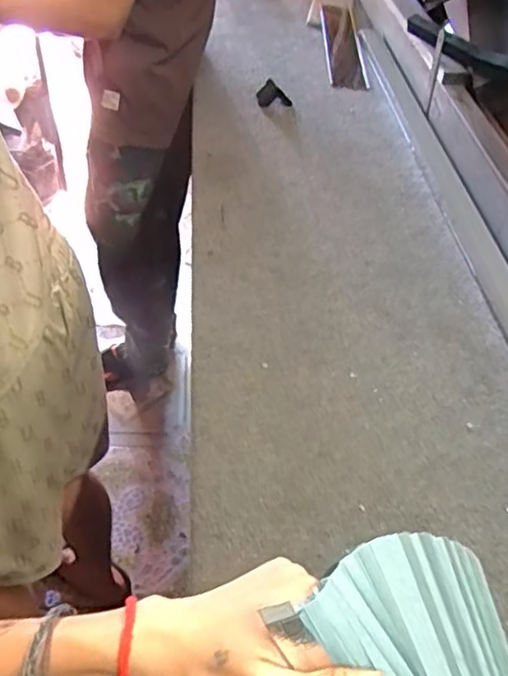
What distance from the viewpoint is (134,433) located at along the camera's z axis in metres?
1.625

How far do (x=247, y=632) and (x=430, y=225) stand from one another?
2.154 feet

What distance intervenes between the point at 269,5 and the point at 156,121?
0.499 metres

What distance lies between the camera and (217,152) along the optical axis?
904mm

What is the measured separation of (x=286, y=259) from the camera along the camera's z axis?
2.444ft

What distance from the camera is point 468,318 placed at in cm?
69.8

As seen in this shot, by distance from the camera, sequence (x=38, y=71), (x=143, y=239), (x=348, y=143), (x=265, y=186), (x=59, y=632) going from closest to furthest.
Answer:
(x=59, y=632) → (x=265, y=186) → (x=348, y=143) → (x=143, y=239) → (x=38, y=71)

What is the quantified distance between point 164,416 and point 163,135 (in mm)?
819

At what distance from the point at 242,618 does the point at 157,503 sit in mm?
1207

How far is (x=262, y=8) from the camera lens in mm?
1341

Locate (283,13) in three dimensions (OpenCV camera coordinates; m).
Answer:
(0.065, -0.724, 1.311)

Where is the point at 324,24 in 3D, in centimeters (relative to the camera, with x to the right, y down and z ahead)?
(14.8, -66.3, 123.8)

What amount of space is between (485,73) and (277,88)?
33.7 centimetres

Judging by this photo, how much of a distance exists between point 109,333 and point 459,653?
5.295 ft

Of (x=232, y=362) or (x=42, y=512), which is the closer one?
(x=232, y=362)

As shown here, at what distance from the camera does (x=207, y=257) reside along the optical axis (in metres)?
0.732

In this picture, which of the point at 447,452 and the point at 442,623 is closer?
the point at 442,623

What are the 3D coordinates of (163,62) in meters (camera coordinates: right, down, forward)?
(-0.154, -0.475, 1.019)

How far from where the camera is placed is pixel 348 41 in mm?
1225

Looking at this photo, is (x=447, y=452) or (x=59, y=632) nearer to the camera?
(x=59, y=632)

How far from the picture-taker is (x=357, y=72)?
3.662 ft

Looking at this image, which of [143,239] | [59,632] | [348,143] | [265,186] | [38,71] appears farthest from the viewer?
[38,71]

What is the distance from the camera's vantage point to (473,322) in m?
0.693
